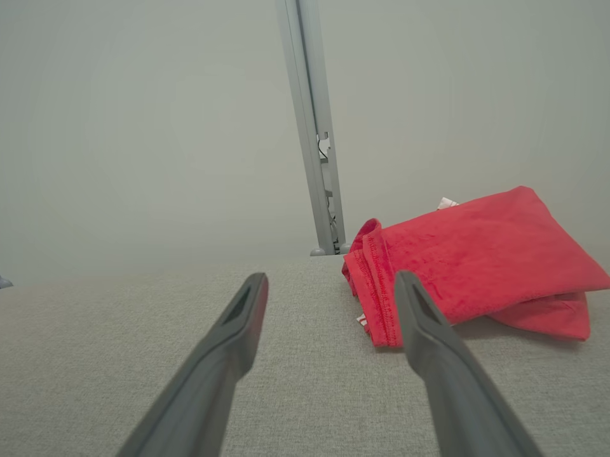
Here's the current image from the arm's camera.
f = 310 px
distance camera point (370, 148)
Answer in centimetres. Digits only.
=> 65.3
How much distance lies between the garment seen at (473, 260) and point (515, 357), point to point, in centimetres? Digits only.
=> 8.0
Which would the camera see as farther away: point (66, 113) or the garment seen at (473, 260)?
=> point (66, 113)
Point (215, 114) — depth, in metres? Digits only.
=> 0.664
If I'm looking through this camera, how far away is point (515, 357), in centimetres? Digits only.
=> 21.6
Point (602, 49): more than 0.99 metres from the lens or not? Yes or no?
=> no
